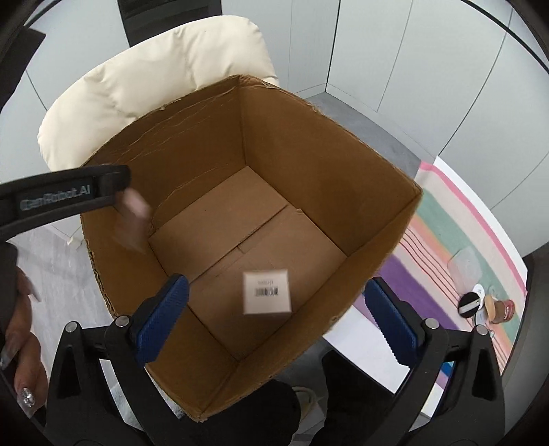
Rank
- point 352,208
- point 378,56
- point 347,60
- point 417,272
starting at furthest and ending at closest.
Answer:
point 347,60 → point 378,56 → point 417,272 → point 352,208

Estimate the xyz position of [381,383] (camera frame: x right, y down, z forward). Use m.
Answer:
(0.166, 0.262, 0.223)

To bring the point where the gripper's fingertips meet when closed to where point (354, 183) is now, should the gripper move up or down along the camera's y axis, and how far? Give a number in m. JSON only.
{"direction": "up", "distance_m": 0.077}

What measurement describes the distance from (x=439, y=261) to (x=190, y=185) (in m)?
0.501

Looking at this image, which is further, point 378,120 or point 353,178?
point 378,120

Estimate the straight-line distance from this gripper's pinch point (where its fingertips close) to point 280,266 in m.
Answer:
0.225

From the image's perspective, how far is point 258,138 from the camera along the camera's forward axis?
13.51 inches

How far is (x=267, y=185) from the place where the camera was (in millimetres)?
424

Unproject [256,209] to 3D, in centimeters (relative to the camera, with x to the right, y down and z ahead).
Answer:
(-3.5, -1.4, 39.7)

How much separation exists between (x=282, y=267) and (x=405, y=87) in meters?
1.161

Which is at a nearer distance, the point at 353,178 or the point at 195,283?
the point at 353,178

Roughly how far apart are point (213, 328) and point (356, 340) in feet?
0.727

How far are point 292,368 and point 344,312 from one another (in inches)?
27.35

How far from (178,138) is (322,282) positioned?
1.076 feet

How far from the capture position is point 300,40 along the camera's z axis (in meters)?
0.839

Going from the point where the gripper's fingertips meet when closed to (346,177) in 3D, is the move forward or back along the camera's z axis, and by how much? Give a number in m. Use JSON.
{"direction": "forward", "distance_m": 0.118}

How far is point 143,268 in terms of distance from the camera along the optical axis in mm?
241

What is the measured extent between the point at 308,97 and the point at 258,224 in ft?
4.090

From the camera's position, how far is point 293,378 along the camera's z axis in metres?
0.599

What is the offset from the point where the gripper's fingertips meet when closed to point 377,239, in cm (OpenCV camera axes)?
(12.2, -0.9, 10.5)

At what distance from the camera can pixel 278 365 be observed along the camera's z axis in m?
0.115

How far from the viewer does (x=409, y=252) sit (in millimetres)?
319

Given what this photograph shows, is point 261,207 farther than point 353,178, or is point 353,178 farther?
point 261,207

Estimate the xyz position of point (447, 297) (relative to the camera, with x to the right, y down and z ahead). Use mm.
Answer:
(328, 154, 279)

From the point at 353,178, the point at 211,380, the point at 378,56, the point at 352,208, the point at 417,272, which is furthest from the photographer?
the point at 378,56

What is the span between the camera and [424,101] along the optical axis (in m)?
0.789

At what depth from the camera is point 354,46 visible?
2.891 feet
